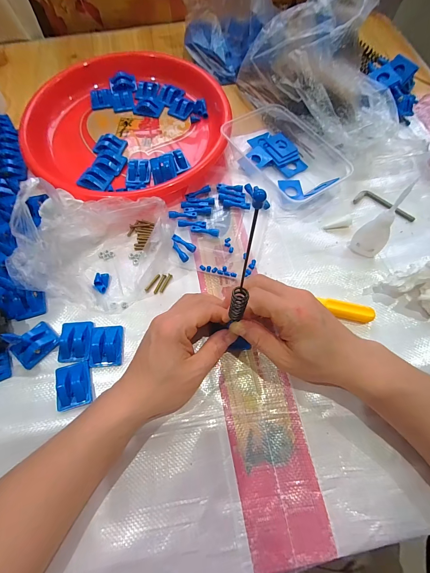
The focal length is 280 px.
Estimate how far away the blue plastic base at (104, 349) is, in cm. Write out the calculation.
Edge pixels: (108, 326), (107, 366)
True span ≈ 4.5 cm
Span in the image = √((108 − 107)² + (366 − 326)²) = 40 px
Distance from the camera = focal length × true span / span in the image = 280 × 4.5 / 40 = 31.5 cm
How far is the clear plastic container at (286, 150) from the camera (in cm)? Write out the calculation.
Edge pixels: (236, 118), (327, 193)
True span ≈ 17.1 cm
Span in the image = √((327 − 236)² + (193 − 118)²) = 118 px
Distance from the camera = focal length × true span / span in the image = 280 × 17.1 / 118 = 40.6 cm
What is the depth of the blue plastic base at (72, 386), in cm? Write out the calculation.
Edge pixels: (75, 363), (75, 408)
True span ≈ 4.8 cm
Span in the image = 408 − 363 = 45 px
Distance from the camera = focal length × true span / span in the image = 280 × 4.8 / 45 = 29.9 cm
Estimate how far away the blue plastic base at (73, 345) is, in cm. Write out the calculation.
Edge pixels: (75, 322), (75, 362)
True span ≈ 4.4 cm
Span in the image = 362 − 322 = 40 px
Distance from the camera = focal length × true span / span in the image = 280 × 4.4 / 40 = 30.8 cm
